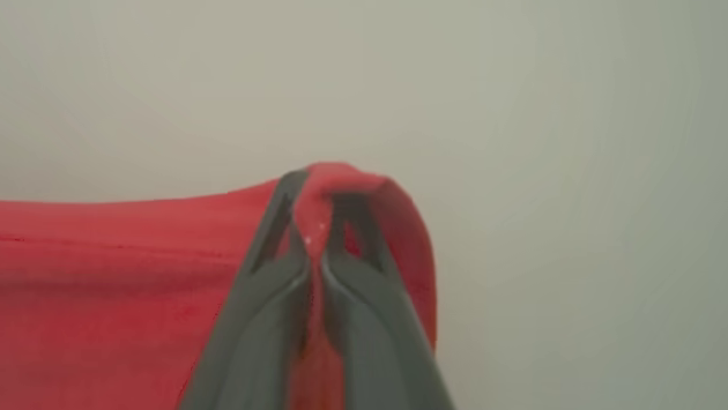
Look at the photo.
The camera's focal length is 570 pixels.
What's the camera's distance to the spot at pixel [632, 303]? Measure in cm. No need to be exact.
~34 centimeters.
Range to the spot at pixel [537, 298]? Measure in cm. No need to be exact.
~36 centimeters.
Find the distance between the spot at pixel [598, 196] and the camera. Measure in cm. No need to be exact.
~32 centimeters.
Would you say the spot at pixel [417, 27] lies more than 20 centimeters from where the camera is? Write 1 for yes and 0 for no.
1
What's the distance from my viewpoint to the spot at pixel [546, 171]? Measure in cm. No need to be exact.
~32 centimeters.
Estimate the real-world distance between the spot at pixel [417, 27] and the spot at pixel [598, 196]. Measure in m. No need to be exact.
~0.14 meters.
